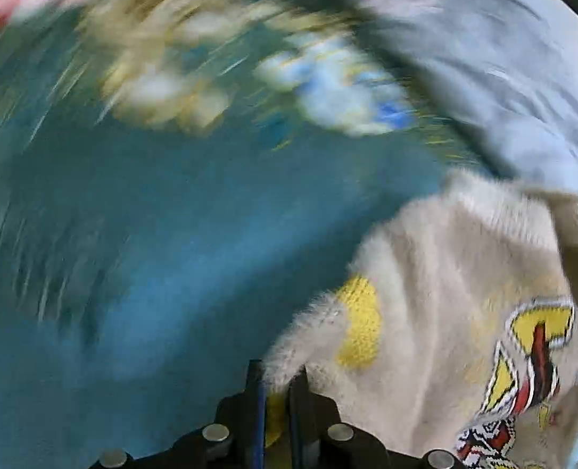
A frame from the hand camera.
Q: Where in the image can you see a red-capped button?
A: Not in the image.
Q: Estimate depth: the blue bedsheet at column 169, row 250.
A: 6.8 inches.
